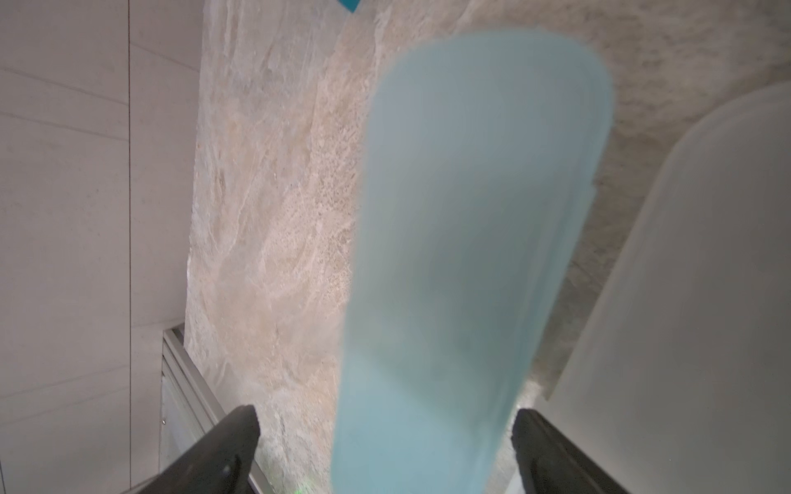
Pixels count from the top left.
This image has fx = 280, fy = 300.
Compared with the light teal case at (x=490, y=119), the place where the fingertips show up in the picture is lower.
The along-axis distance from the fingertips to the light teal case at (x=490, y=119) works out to 64 millimeters.
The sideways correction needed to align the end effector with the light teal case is 43 millimeters right.
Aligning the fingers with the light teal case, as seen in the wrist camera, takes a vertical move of 86 millimeters up.
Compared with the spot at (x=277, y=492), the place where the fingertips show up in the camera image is higher.
